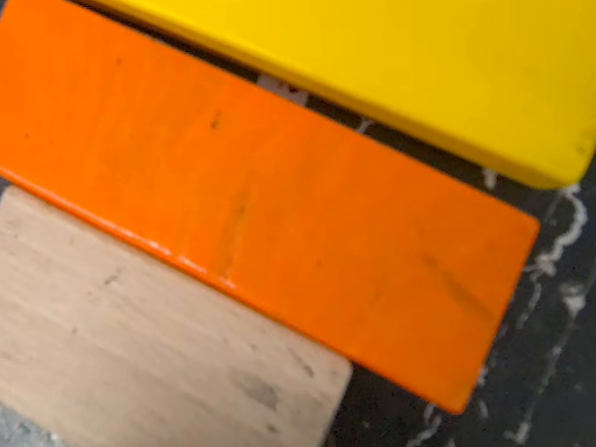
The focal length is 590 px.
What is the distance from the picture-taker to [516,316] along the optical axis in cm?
10.5

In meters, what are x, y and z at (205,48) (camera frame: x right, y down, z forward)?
(-0.017, -0.030, 0.103)

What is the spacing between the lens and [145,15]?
3.58 inches

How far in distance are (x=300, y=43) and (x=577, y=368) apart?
0.216 ft

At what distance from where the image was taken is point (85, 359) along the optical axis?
0.292 feet

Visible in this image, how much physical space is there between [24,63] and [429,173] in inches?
2.56

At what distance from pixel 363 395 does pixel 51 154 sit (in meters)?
0.063

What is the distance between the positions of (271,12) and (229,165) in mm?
23

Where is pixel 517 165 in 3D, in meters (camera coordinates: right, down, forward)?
(0.031, -0.009, 0.092)

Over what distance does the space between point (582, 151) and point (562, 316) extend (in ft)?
0.090

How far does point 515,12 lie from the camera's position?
91 millimetres

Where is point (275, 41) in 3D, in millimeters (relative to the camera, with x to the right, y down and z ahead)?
(-4, -27, 91)

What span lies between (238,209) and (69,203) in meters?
0.026

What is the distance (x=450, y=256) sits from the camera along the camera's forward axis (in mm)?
91

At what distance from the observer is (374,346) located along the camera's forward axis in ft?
0.297

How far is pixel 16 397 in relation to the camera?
0.291 feet

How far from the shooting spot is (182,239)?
0.293 feet

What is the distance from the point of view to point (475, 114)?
91 millimetres
